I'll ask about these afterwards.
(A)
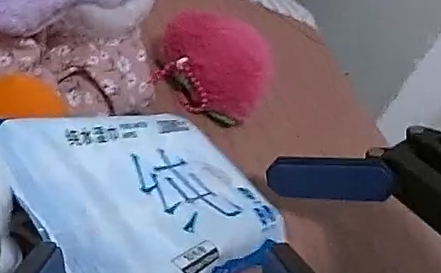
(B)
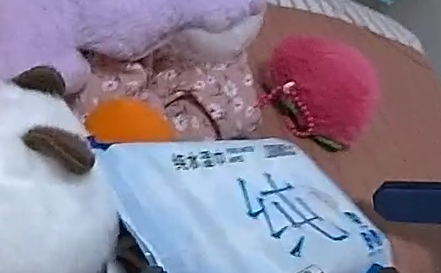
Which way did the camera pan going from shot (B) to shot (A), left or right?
right
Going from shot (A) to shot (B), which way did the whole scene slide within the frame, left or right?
right
